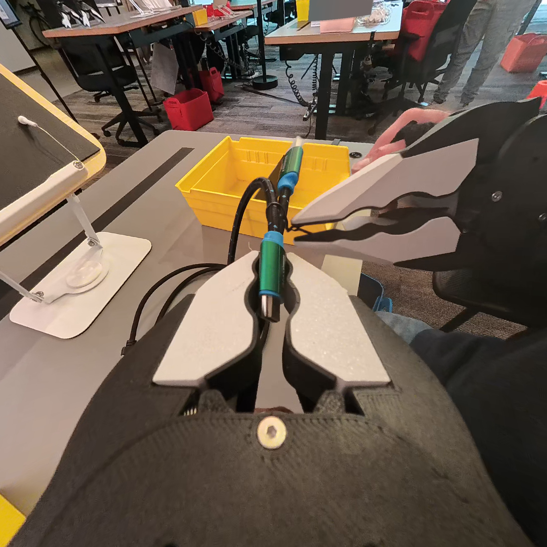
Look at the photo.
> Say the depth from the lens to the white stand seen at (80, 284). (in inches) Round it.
17
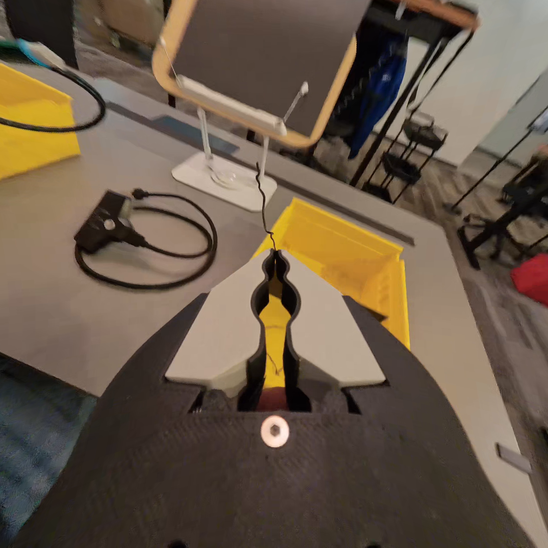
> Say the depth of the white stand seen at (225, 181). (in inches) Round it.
22
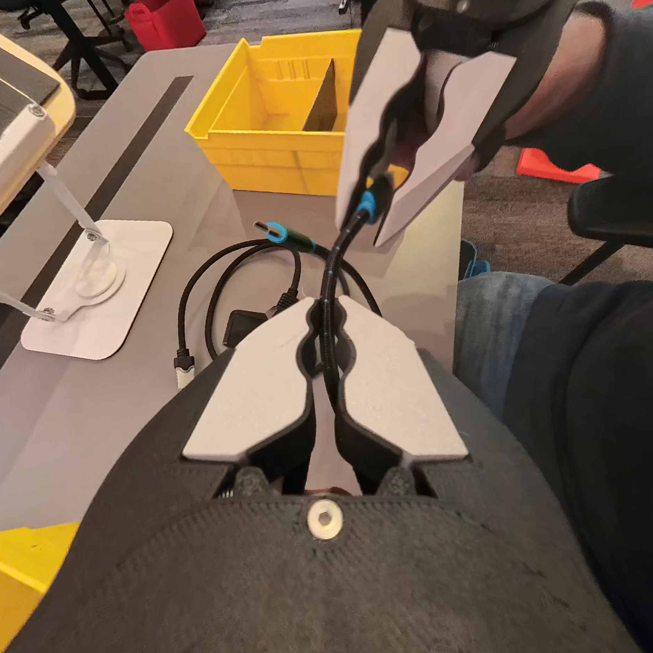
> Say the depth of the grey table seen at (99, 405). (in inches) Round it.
14
